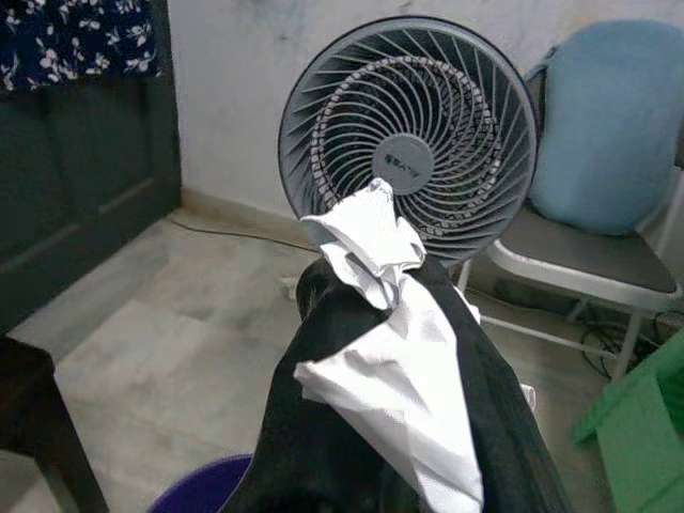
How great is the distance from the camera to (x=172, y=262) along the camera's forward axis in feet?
4.169

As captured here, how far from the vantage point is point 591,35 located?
94.0 centimetres

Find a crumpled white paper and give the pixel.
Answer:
(415, 358)

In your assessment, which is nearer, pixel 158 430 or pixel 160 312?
pixel 158 430

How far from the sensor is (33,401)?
478 millimetres

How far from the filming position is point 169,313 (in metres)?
1.108

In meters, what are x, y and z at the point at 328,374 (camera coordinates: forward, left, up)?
(0.065, 0.002, -0.018)

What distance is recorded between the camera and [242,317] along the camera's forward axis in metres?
1.127

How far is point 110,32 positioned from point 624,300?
122.0 cm

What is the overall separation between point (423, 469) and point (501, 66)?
1.370ft

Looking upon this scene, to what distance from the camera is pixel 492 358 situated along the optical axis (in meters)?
0.067

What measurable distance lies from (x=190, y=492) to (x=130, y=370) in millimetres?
525

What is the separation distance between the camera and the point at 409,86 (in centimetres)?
41.5

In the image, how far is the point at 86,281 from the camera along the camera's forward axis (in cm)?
116.3

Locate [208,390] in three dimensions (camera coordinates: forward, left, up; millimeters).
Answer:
(948, 288, -299)

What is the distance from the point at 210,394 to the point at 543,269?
0.736 meters

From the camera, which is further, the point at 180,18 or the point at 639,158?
the point at 180,18

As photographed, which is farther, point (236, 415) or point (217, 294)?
point (217, 294)
